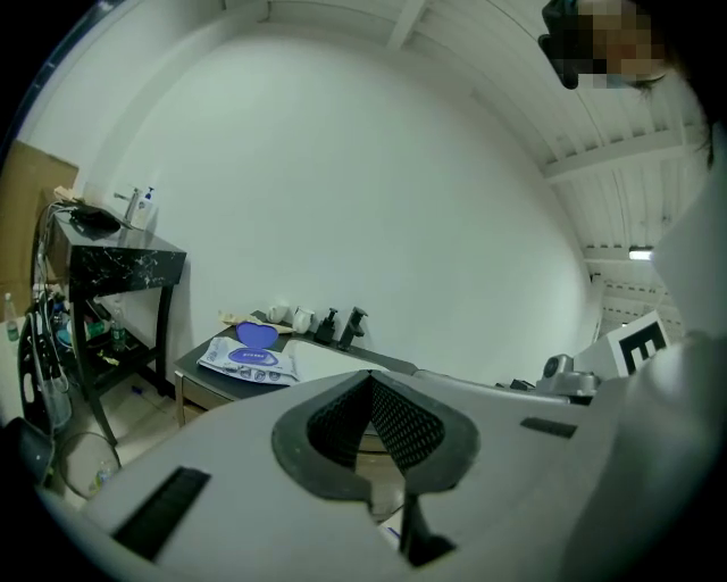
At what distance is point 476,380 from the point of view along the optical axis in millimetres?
945

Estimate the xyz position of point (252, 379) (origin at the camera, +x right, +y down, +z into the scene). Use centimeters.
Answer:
(-22.6, 18.1, 28.4)

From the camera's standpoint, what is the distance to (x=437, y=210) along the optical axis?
74.3 centimetres

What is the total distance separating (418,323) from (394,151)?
834 millimetres

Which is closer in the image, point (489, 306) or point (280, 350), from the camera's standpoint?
point (280, 350)

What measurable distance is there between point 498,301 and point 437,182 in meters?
0.765

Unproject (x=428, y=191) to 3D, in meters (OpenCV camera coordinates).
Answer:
(0.300, -0.464, 0.724)

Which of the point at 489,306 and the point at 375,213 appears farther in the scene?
the point at 489,306

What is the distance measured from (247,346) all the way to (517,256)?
1.403 meters

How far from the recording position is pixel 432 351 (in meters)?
0.835

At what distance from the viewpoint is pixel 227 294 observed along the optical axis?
0.610 m

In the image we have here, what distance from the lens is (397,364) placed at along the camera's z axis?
76.1 centimetres

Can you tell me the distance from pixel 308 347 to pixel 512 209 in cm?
134.8

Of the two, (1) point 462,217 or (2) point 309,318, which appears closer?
(2) point 309,318

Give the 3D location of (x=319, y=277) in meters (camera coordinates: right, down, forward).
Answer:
(-0.189, -0.045, 0.691)

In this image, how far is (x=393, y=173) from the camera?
692 millimetres

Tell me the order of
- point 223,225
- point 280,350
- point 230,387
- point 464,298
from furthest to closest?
point 464,298, point 223,225, point 280,350, point 230,387

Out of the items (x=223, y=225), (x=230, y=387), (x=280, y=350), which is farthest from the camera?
(x=223, y=225)

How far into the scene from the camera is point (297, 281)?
67.3 cm

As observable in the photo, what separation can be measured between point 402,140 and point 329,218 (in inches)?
21.44

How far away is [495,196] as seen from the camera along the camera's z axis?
2.559 feet

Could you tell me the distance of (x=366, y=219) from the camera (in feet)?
2.304

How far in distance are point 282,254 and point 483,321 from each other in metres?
1.101
